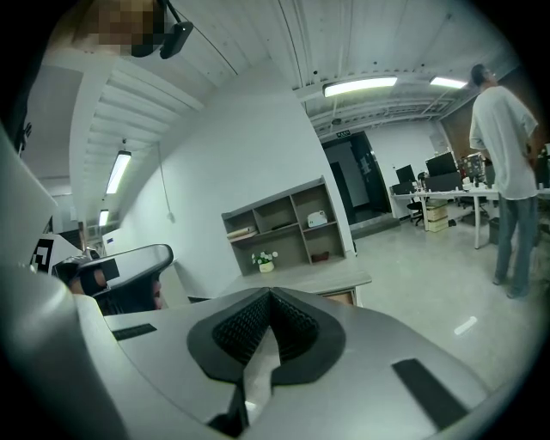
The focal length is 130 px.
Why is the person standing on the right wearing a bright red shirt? The person's shirt is actually white, not red.
Tell me the distance between point (203, 152) and the small potted plant near (265, 260). 124.8 centimeters
Is the small potted plant near (265, 260) further away from the camera than point (197, 219)? no
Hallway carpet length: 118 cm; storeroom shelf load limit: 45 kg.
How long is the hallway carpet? The hallway carpet is 118 cm long.
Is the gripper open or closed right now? It looks closed.
Which of point (179, 293) and point (265, 224) is at the front, depth-wise? point (265, 224)
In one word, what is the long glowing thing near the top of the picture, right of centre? Light
